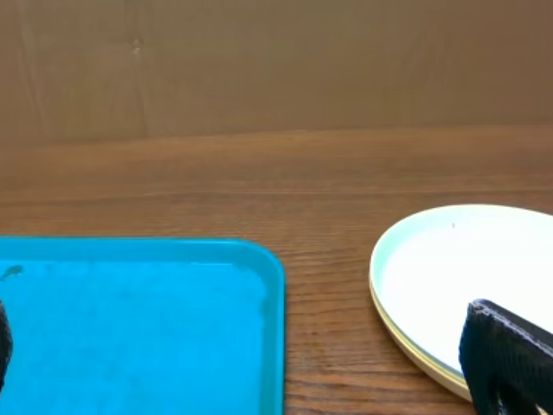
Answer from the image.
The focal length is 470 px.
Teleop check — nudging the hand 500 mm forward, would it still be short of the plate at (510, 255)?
No
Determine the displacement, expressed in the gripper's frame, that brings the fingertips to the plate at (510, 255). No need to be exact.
0.21 m right, 0.15 m down, 0.23 m forward
